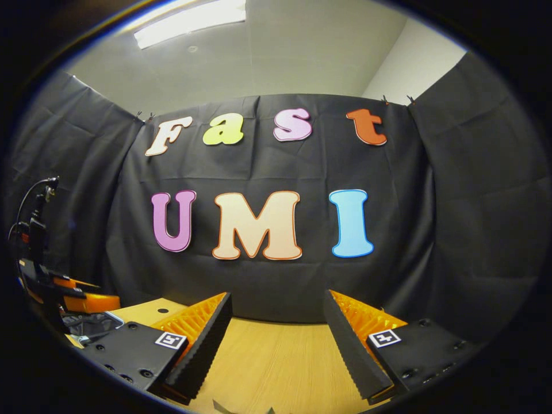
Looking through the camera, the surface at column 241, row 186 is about 75.1 cm away.
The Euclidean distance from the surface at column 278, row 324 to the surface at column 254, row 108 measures 121.7 cm.
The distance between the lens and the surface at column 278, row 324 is 62.9 cm.
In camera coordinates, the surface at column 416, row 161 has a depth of 71.4 cm.
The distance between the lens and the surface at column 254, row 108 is 88.9 cm.
